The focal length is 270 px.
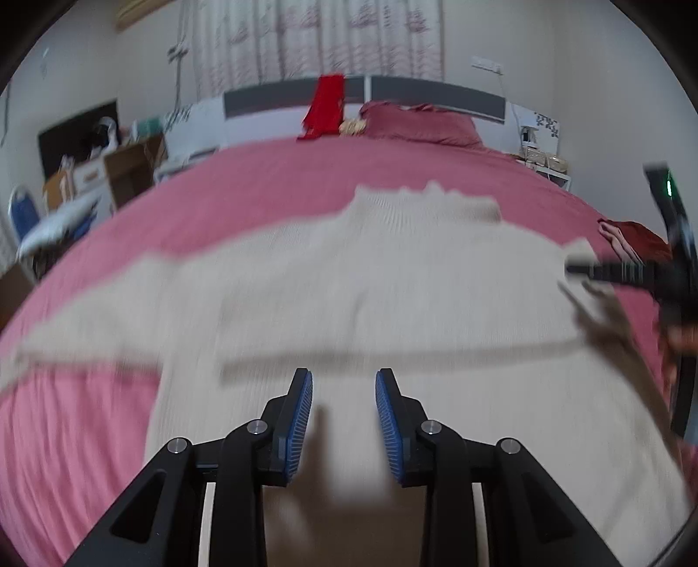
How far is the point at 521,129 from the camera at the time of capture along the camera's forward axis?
1.27 m

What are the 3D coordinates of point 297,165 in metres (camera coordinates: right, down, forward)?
(-0.127, -0.384, 0.677)

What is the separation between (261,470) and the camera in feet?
0.20

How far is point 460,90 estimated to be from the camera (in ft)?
3.97

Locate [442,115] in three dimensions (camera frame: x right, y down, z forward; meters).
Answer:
(0.599, -1.125, 1.249)

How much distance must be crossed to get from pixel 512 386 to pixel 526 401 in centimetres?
1.4

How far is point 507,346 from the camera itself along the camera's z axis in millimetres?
156

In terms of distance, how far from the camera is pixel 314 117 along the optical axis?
1298 mm

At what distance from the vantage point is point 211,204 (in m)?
0.47

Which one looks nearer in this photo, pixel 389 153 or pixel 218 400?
pixel 218 400

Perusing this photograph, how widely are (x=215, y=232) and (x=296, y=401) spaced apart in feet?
1.15

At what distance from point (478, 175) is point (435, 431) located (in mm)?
786

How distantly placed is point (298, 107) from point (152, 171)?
1.16 metres

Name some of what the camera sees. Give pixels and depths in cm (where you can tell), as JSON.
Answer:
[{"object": "wooden cabinet", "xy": [130, 172], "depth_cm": 128.7}, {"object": "small white bedside shelf", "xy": [558, 176]}]

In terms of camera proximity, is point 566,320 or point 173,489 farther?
point 566,320

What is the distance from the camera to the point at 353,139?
109.8cm

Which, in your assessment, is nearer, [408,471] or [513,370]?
[408,471]

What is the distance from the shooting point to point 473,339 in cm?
16.2
